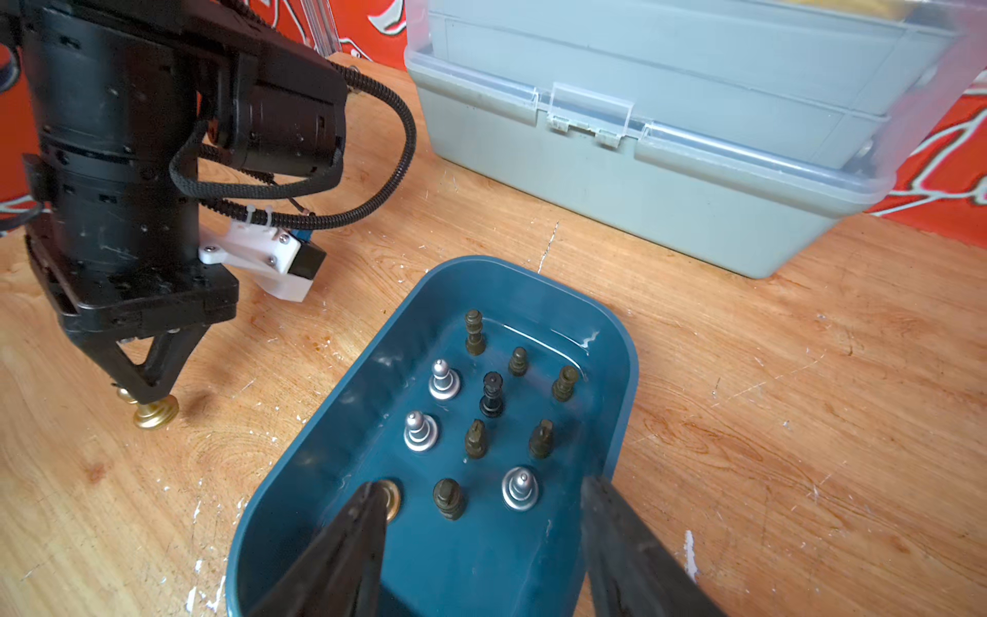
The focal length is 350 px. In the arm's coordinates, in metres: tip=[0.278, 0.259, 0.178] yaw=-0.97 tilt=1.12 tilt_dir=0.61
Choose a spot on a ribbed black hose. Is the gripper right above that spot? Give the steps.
Ribbed black hose: pixel (231, 206)
Spot straight below the gripper: (488, 549)
Error right in the picture ≈ -0.152 m
Error up in the picture ≈ 0.149 m
Picture right, in the arm's axes = (cos(yaw), sin(yaw)) = (cos(-0.97), sin(-0.97)) = (0.565, -0.825)
Picture up, in the arm's axes = (-sin(yaw), cos(yaw)) = (0.825, 0.565)
Move = error right × picture right + error up × picture up = -0.152 × (0.565, -0.825) + 0.149 × (0.825, 0.565) = (0.037, 0.210) m
Goal = tip + move = (0.278, 0.259) + (0.037, 0.210) = (0.315, 0.469) m
Length of the move = √(0.037² + 0.210²) = 0.213 m
Lined up (within 0.02 m)? 0.213 ≥ 0.02, so no
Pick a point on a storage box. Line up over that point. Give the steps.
Storage box: pixel (717, 125)
Spot straight below the gripper: (488, 549)
Error right in the picture ≈ 0.182 m
Error up in the picture ≈ 0.250 m
Picture right, in the arm's axes = (cos(yaw), sin(yaw)) = (cos(-0.97), sin(-0.97)) = (0.565, -0.825)
Picture up, in the arm's axes = (-sin(yaw), cos(yaw)) = (0.825, 0.565)
Move = error right × picture right + error up × picture up = 0.182 × (0.565, -0.825) + 0.250 × (0.825, 0.565) = (0.309, -0.009) m
Goal = tip + move = (0.278, 0.259) + (0.309, -0.009) = (0.587, 0.250) m
Length of the move = √(0.309² + (-0.009)²) = 0.309 m
Lined up to begin with (within 0.02 m)? 0.309 ≥ 0.02, so no
